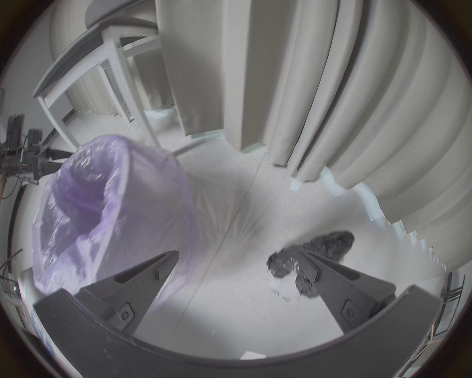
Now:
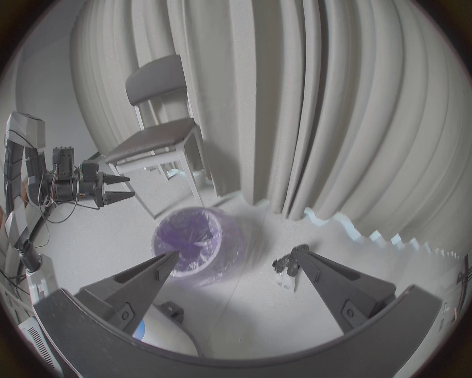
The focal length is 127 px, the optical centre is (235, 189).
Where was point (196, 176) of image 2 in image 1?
[163, 116]
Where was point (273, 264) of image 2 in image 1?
[269, 259]
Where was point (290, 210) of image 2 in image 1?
[301, 166]
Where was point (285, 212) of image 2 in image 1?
[292, 167]
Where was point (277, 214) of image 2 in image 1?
[279, 168]
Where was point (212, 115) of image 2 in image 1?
out of view
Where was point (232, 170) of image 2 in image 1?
[209, 89]
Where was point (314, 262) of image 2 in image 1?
on the gripper
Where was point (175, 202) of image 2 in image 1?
hidden
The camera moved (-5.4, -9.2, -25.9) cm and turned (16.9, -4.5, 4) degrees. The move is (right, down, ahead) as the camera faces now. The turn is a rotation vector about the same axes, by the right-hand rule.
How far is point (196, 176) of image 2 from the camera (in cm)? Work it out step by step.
In image 1: (163, 116)
Lens distortion: too large to triangulate
Depth ~ 96.1 cm
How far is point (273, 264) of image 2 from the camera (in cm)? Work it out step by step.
In image 1: (269, 259)
Lens distortion: too large to triangulate
Depth ~ 42.0 cm
